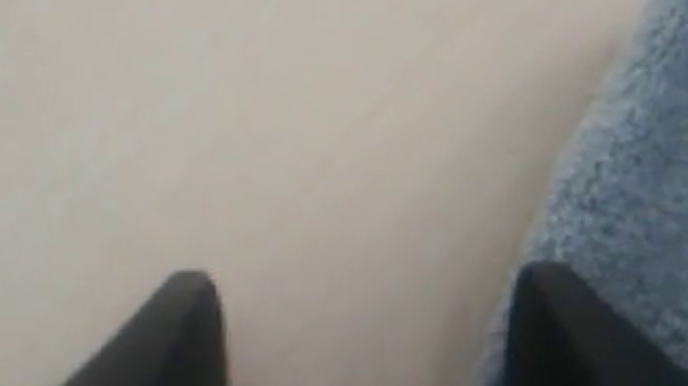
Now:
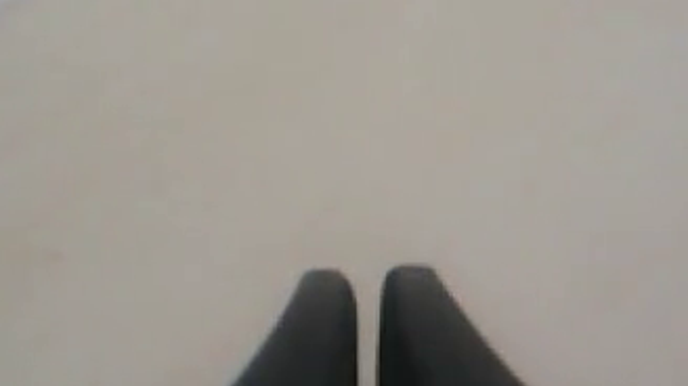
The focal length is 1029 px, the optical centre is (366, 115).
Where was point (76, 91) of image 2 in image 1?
out of view
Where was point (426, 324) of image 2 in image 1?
on the gripper
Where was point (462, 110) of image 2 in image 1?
out of view
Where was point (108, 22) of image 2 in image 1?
out of view
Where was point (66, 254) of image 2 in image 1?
out of view
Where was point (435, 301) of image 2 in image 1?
on the gripper
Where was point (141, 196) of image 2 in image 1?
out of view
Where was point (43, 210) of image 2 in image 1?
out of view
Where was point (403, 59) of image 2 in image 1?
out of view
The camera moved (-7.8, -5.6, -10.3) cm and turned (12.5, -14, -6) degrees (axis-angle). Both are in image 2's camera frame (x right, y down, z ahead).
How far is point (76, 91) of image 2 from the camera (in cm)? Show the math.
Same point in image 1: out of view, so can't triangulate
Depth ≈ 40.3 cm
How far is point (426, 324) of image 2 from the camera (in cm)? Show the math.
Same point in image 1: it moves with the camera, so can't triangulate
Depth ≈ 10.0 cm
